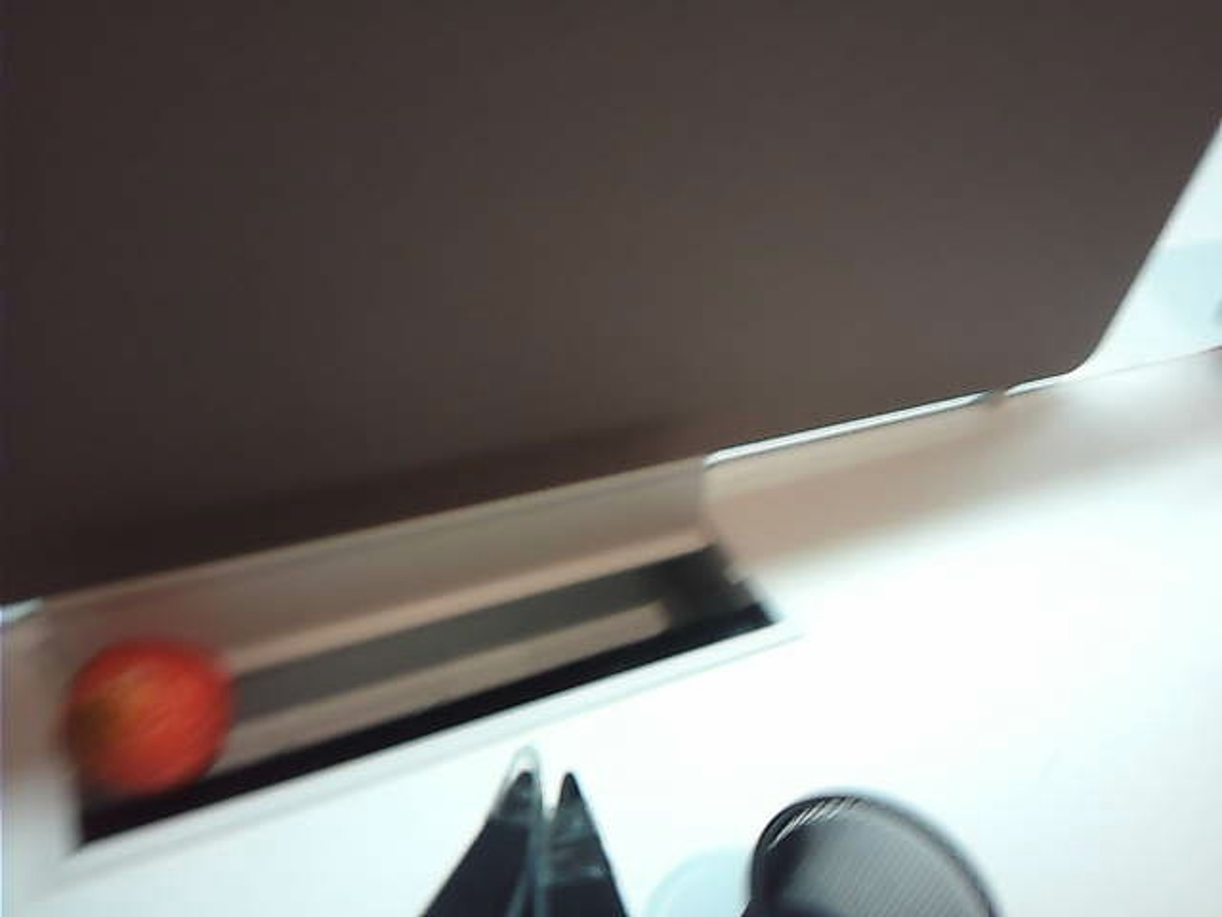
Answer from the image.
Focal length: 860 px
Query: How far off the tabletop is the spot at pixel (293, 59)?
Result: Measured up from the tabletop, the spot at pixel (293, 59) is at 28.9cm.
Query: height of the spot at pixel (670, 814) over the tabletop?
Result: The spot at pixel (670, 814) is 0.0cm above the tabletop.
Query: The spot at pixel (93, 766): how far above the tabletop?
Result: The spot at pixel (93, 766) is 2.6cm above the tabletop.
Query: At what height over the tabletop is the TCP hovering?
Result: The tool tip's height over the tabletop is 30.6cm.
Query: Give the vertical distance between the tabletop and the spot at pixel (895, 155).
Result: The spot at pixel (895, 155) is 23.5cm above the tabletop.
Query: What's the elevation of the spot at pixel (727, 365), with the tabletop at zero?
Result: Measured up from the tabletop, the spot at pixel (727, 365) is at 10.3cm.
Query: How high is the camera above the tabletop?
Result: The camera is 39.7cm above the tabletop.
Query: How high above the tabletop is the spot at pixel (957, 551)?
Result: Measured up from the tabletop, the spot at pixel (957, 551) is at 0.0cm.
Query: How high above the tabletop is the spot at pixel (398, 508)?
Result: The spot at pixel (398, 508) is 4.9cm above the tabletop.
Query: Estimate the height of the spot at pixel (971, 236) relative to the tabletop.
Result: Relative to the tabletop, the height of the spot at pixel (971, 236) is 17.6cm.
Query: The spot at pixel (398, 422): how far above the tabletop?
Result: Relative to the tabletop, the height of the spot at pixel (398, 422) is 10.5cm.
